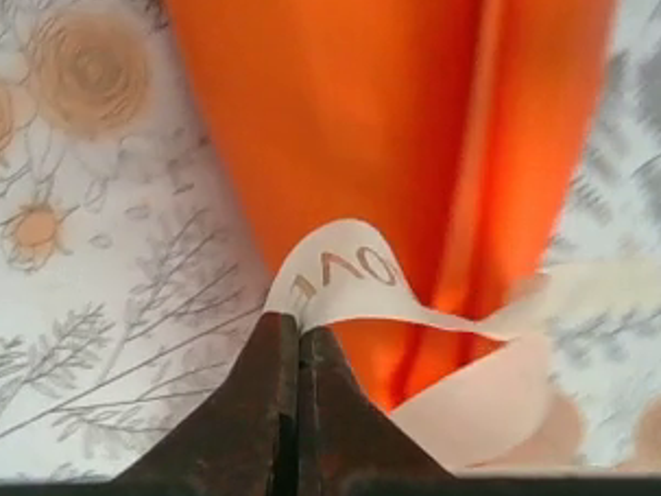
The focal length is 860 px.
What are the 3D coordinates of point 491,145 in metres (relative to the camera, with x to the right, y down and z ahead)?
(0.049, -0.031, 0.262)

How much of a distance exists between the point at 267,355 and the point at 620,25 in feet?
1.215

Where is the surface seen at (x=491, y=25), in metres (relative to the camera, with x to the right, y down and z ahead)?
(0.047, -0.065, 0.252)

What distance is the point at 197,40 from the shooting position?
251mm

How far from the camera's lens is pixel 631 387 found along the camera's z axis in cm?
42.0

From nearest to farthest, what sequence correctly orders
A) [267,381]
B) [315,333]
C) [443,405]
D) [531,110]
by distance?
[267,381] → [315,333] → [443,405] → [531,110]

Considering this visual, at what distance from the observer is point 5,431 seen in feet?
0.801

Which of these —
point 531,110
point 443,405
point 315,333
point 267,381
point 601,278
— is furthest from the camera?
point 601,278

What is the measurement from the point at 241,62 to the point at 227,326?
0.305 feet

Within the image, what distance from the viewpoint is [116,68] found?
27.1 centimetres

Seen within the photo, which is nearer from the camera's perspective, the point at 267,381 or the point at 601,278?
the point at 267,381

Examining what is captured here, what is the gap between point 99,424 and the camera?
0.261 m

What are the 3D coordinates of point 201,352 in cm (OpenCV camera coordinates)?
(-4.3, 3.5, 28.4)

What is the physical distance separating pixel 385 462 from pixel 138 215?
20.2cm

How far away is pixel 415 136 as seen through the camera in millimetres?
245

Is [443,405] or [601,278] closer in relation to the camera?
[443,405]

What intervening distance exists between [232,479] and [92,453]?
196mm

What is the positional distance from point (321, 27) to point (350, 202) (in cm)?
4.9

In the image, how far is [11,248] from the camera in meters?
0.248

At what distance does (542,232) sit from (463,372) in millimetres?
60

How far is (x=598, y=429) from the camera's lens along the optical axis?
0.404 m

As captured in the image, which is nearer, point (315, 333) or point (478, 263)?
point (315, 333)

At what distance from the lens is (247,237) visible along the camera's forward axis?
11.70 inches
